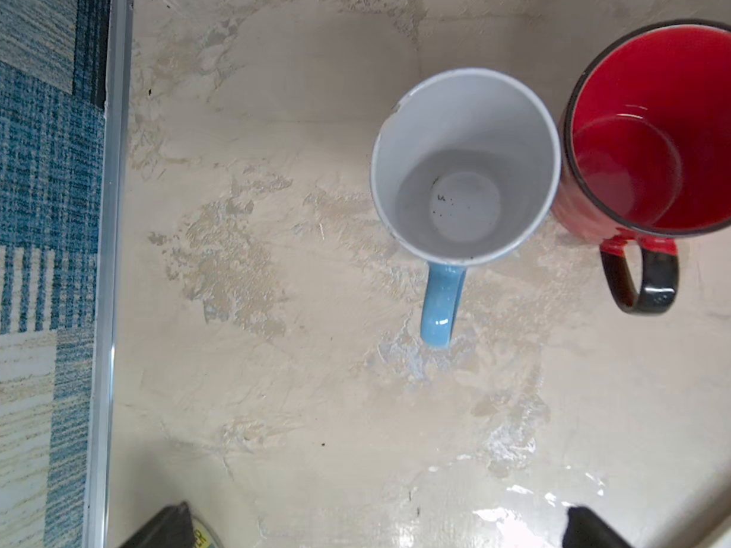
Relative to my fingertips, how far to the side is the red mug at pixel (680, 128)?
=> 179 mm right
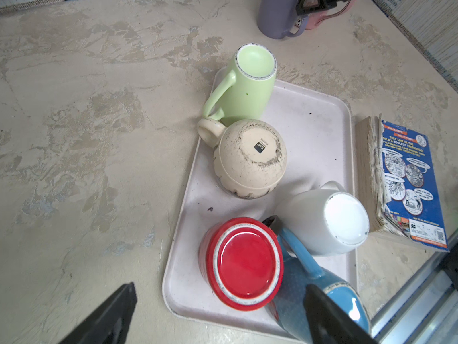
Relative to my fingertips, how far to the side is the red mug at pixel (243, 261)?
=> 25 mm right
